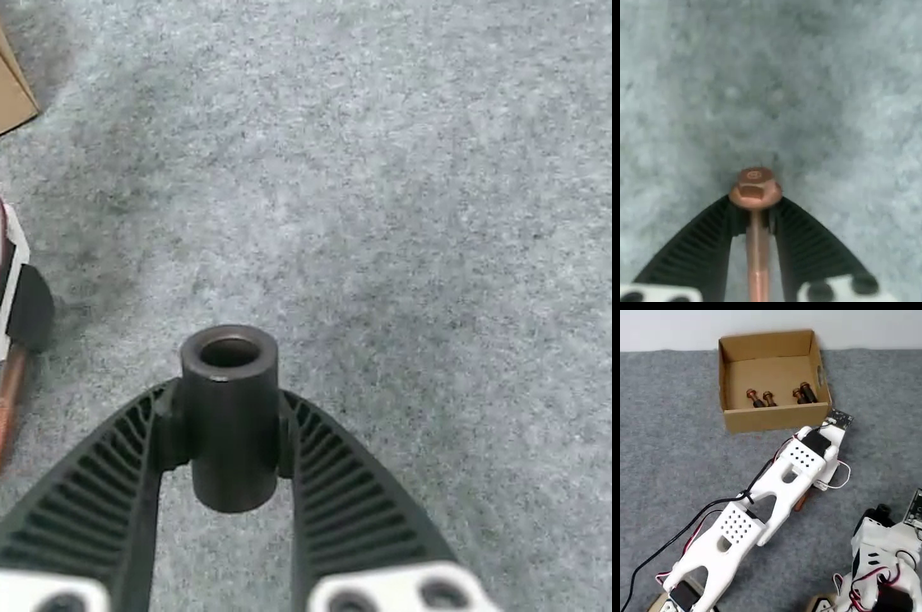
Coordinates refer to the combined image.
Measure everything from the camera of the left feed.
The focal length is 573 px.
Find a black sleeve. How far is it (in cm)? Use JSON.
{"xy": [229, 450], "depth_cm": 11.2}
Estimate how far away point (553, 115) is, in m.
0.272
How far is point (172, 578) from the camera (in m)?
0.209
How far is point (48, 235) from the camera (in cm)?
27.5
